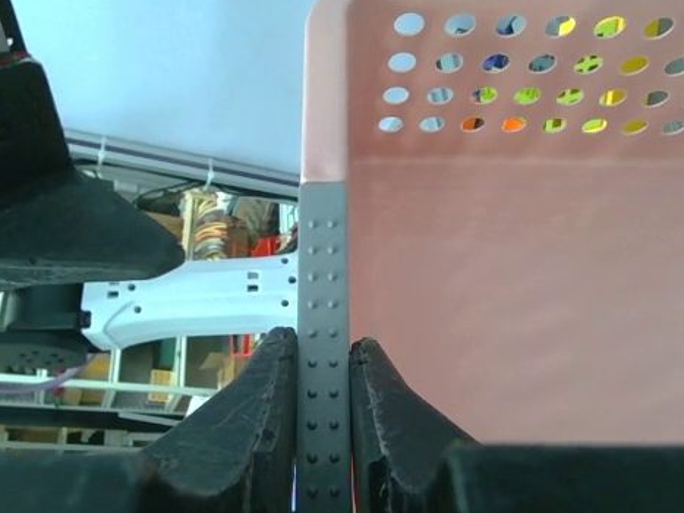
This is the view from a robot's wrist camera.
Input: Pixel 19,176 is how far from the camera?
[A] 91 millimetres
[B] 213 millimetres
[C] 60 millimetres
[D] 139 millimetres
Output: [B] 213 millimetres
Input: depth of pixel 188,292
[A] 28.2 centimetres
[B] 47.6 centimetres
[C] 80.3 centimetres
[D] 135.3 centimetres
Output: [B] 47.6 centimetres
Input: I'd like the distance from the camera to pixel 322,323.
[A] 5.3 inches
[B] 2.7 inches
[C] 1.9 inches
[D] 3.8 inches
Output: [A] 5.3 inches
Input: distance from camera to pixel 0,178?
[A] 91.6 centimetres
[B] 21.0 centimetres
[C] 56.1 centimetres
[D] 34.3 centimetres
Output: [B] 21.0 centimetres
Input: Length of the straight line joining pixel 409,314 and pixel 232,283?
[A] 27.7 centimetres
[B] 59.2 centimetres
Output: [A] 27.7 centimetres
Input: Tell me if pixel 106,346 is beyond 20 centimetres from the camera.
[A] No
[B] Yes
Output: [B] Yes
